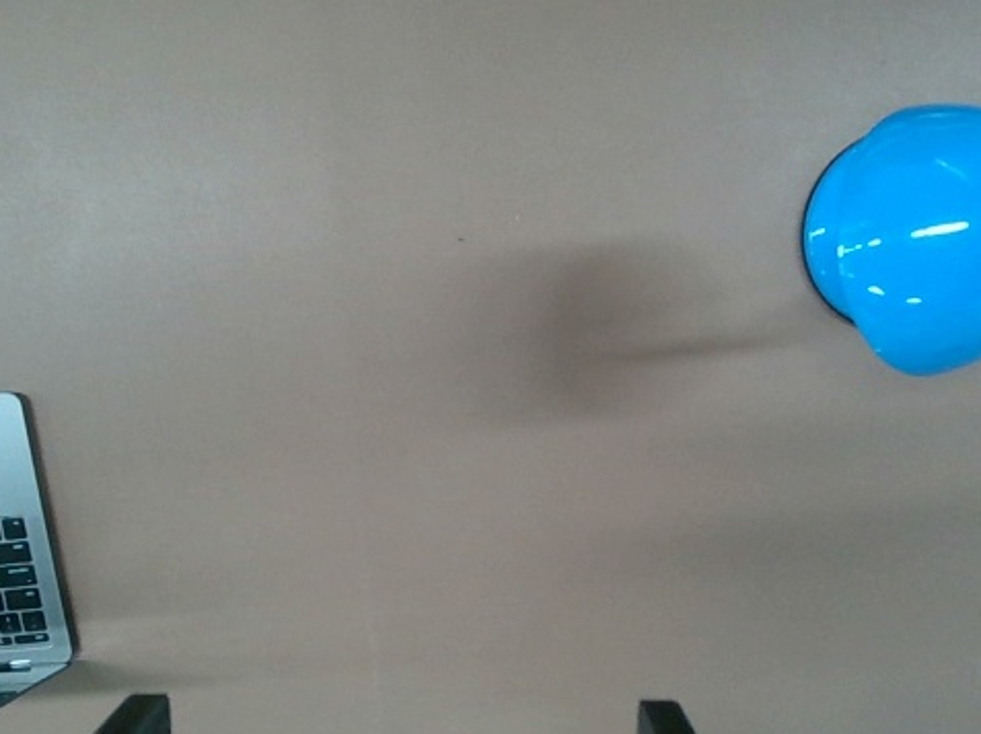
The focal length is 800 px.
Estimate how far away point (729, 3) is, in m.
0.533
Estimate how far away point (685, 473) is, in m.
0.593
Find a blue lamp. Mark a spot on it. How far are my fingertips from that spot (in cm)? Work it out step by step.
Where the fingertips would meet: pixel (411, 716), depth: about 16.4 cm
Blue lamp: pixel (959, 223), depth: about 32.2 cm
Forward = object depth - fingertip depth = 32.2 - 16.4 = 15.8 cm
Right of the fingertips: about 21.3 cm
Down from the fingertips: about -14.3 cm
Straight-line distance = sqrt(forward^2 + right^2 + down^2) = sqrt(15.8^2 + 21.3^2 + (-14.3)^2) = 30.1 cm
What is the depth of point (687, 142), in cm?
55.0
